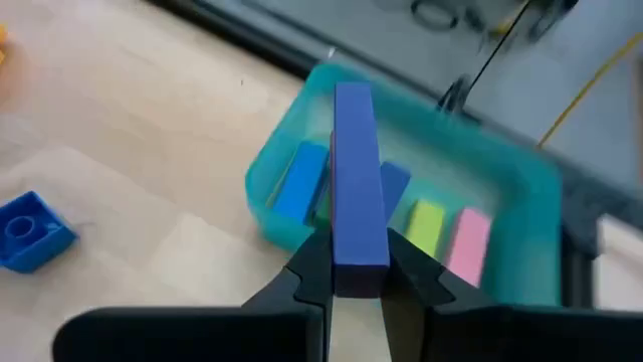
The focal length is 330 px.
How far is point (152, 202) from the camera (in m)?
0.22
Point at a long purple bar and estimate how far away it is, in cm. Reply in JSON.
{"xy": [354, 181], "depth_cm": 9.9}
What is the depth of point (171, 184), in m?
0.23
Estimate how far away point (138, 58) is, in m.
0.28
